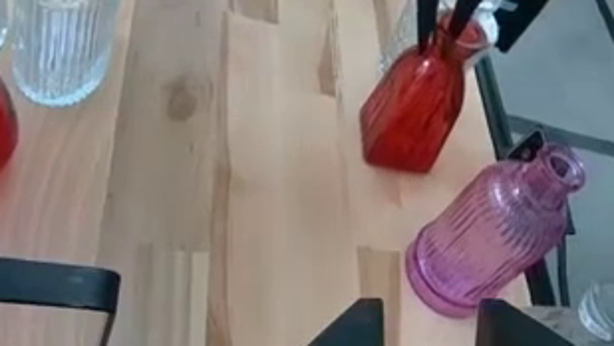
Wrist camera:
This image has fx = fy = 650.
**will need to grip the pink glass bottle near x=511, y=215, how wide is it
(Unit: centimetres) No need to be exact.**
6 cm

